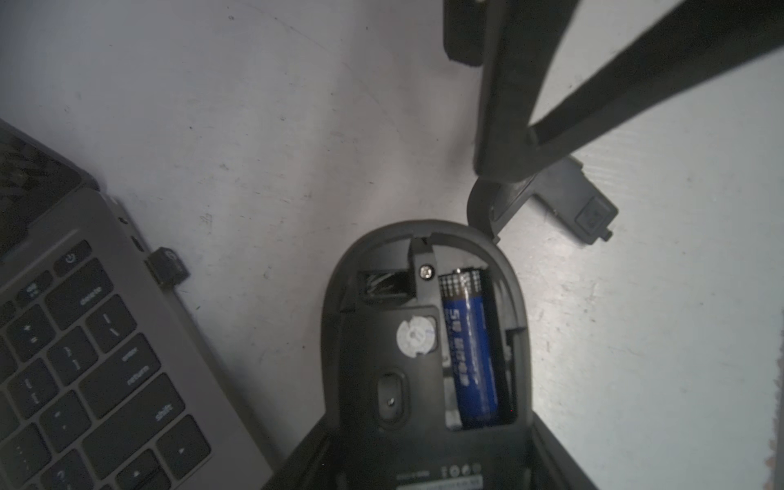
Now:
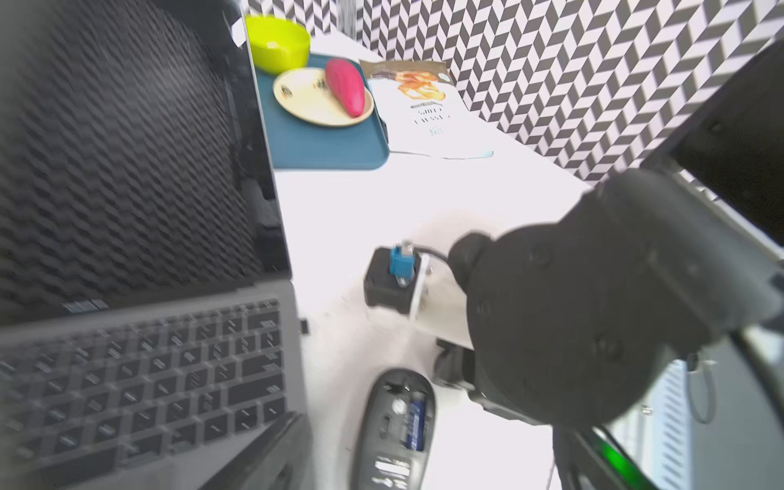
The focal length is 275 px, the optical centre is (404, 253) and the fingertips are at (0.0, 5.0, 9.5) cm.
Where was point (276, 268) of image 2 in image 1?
[32, 177]
